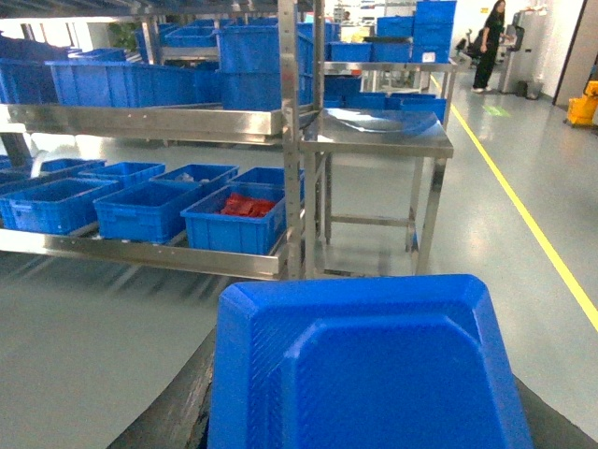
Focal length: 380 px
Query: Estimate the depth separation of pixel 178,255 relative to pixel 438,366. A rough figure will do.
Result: About 146 cm
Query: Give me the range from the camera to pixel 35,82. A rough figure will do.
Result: About 144 cm
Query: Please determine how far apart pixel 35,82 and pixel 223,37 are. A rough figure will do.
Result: About 74 cm
